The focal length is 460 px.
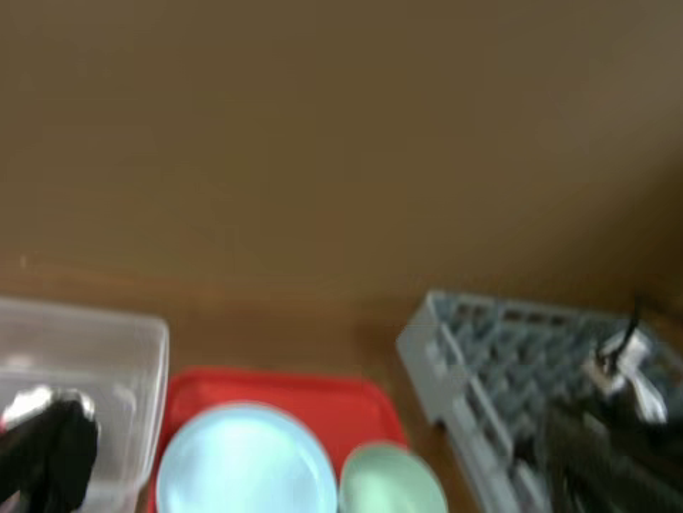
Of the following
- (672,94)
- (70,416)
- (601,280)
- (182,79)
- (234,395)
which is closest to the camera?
(70,416)

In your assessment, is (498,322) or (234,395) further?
(498,322)

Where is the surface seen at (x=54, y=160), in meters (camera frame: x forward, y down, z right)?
(0.536, -0.116, -0.347)

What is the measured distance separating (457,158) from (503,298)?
328 millimetres

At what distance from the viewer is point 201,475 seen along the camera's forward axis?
0.47 metres

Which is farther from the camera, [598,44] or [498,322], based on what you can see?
[498,322]

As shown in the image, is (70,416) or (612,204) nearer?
(70,416)

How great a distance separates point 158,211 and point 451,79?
1.373ft

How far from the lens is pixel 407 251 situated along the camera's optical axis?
74.9 centimetres

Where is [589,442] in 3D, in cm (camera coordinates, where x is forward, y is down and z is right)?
(7.9, 3.1, 4.1)

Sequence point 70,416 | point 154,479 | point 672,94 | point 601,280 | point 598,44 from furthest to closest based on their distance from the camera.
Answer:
point 601,280 > point 672,94 > point 598,44 > point 154,479 > point 70,416

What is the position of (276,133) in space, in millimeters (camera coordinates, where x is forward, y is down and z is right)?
(580, -155, -82)

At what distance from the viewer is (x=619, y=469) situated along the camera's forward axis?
71 millimetres

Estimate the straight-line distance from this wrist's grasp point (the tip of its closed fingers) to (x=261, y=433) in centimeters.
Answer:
47.2

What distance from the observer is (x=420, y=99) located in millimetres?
596

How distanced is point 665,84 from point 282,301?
2.077 ft

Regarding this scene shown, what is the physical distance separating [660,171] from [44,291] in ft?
3.08

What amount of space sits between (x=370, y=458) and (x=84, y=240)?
1.529 ft

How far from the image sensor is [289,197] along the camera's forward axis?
641 millimetres

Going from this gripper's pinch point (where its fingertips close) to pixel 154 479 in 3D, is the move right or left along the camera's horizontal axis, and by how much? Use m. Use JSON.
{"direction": "left", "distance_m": 0.181}

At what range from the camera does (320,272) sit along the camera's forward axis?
0.74m

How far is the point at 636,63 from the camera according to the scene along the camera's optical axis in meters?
0.63

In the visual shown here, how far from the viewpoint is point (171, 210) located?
2.008 feet

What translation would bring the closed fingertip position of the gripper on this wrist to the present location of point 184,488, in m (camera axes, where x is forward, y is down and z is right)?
(0.355, 0.197, -0.151)

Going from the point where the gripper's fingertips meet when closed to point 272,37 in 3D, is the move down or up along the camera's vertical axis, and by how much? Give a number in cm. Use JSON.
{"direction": "up", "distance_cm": 27.9}

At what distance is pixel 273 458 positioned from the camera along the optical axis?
510mm

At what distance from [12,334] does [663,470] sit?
537 mm
